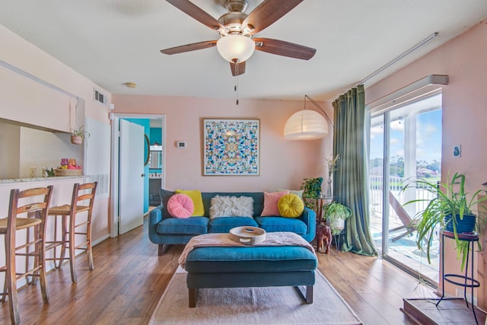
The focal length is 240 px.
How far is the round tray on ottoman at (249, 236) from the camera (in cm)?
221.3
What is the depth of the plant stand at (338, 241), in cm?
356.3
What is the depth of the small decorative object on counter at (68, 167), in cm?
293.9
